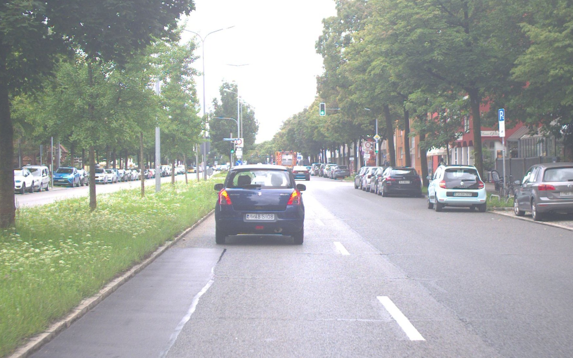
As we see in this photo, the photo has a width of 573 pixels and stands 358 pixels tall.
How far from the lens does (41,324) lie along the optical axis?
30.0ft

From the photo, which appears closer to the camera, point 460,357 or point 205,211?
point 460,357

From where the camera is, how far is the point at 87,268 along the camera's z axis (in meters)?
12.9

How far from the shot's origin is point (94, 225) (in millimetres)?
18794

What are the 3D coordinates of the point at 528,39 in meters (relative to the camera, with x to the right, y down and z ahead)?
(9.67, -5.52, 44.44)

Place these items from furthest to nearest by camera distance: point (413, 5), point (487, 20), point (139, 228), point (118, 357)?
point (487, 20), point (413, 5), point (139, 228), point (118, 357)

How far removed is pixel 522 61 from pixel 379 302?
3436 centimetres

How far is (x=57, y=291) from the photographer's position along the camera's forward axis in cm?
1088

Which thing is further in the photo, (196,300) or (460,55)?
(460,55)

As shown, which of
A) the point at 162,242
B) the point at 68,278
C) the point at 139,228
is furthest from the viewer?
the point at 139,228

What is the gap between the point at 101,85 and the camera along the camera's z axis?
25.8 meters

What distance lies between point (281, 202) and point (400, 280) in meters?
5.76

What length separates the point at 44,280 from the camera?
11.3m

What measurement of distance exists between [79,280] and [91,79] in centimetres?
1480

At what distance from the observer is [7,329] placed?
8.29m

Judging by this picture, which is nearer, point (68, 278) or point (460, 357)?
point (460, 357)

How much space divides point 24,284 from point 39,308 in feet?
3.52

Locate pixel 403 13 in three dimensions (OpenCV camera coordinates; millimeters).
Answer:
(4538, -6381, 43158)

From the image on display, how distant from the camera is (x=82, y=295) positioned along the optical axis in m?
10.9

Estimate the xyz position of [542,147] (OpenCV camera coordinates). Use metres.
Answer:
(14.66, -1.82, 63.65)

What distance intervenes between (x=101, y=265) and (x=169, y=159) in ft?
95.2

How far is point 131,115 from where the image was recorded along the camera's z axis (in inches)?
1011

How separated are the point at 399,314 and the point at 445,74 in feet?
112
